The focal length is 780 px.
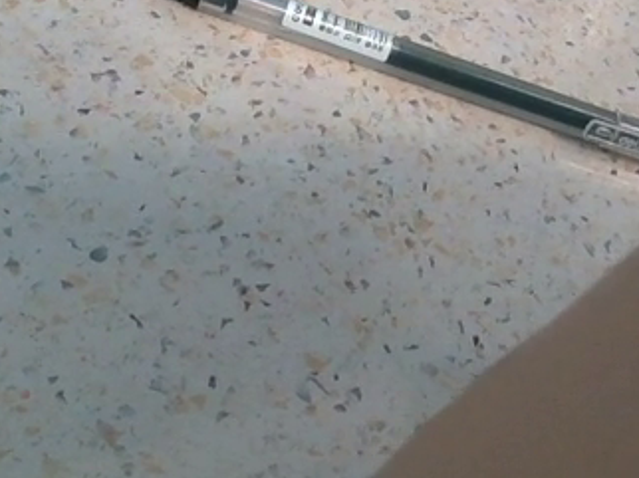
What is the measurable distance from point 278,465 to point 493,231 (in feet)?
0.25

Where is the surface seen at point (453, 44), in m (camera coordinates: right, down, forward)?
(0.034, -0.050, 0.209)

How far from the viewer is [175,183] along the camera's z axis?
154mm

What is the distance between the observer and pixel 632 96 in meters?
0.22

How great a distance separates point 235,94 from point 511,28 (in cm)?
8.9

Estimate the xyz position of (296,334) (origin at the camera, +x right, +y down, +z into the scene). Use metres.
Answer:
(-0.004, 0.018, 0.145)

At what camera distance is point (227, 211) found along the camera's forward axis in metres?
0.15

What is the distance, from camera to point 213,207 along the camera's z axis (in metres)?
0.15

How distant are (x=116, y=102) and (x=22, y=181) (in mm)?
28

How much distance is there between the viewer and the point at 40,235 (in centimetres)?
13.7

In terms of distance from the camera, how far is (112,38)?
0.552 ft

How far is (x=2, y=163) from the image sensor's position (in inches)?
5.60

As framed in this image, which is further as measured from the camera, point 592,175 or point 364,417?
point 592,175

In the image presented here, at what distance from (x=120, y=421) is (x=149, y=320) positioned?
0.78 inches

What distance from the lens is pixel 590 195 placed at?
19.6 cm

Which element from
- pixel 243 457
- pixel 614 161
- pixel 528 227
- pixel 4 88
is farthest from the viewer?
pixel 614 161

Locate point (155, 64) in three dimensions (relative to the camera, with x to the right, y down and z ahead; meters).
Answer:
(-0.036, -0.038, 0.169)

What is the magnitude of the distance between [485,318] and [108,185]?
8.1 centimetres

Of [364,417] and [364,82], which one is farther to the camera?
[364,82]

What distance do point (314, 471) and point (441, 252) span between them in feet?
0.19

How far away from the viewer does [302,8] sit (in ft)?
0.60

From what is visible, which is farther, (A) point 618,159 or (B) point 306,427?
(A) point 618,159

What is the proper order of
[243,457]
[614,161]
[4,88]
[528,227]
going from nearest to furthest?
[243,457] → [4,88] → [528,227] → [614,161]
